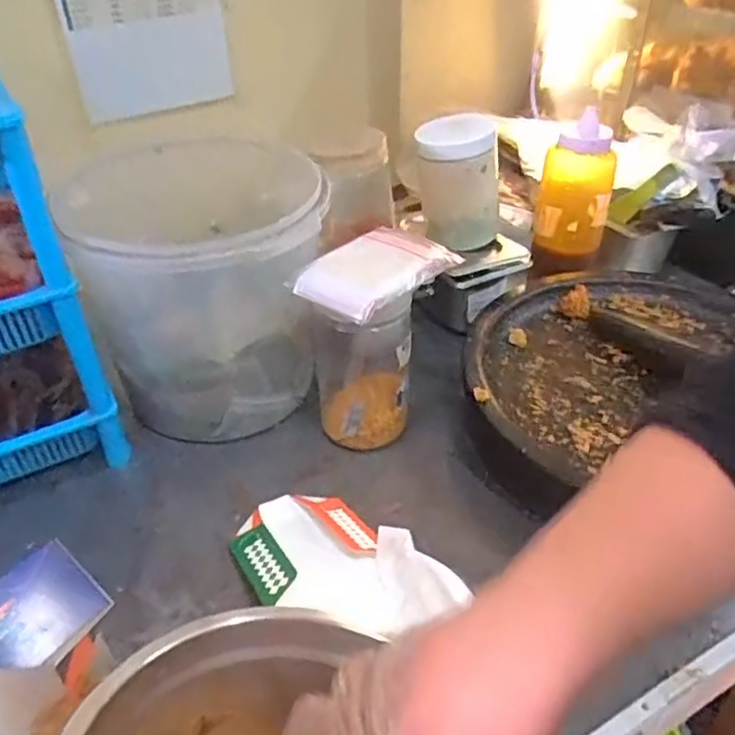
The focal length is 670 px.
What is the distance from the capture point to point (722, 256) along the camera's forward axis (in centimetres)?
91.9

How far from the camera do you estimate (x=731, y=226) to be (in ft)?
2.771

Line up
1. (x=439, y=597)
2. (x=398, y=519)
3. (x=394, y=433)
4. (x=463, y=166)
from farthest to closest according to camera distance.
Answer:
(x=463, y=166) → (x=394, y=433) → (x=398, y=519) → (x=439, y=597)

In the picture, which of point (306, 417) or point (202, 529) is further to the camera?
point (306, 417)

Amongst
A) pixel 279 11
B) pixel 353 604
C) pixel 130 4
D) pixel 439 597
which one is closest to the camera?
pixel 439 597

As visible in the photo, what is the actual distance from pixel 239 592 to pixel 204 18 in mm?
767

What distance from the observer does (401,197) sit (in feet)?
3.360

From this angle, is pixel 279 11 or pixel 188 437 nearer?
pixel 188 437

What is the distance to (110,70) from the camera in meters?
0.891

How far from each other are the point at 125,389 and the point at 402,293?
300 millimetres

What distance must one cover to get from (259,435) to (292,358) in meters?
0.089

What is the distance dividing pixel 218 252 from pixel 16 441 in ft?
0.885

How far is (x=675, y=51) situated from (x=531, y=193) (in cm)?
33.6

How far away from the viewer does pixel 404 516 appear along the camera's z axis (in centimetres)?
60.1

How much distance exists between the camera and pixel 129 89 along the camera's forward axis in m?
0.912

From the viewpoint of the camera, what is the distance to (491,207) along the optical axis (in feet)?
2.543

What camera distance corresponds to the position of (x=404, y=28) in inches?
40.19

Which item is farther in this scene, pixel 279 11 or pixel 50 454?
pixel 279 11

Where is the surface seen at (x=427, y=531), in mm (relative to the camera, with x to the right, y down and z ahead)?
(53, 145, 594)

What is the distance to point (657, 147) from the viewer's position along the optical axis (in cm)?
89.1

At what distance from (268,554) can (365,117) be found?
80.3cm

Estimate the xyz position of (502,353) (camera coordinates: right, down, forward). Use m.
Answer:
(0.140, -0.015, 0.702)

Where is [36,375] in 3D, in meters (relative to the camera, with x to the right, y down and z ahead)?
(-0.344, 0.008, 0.701)
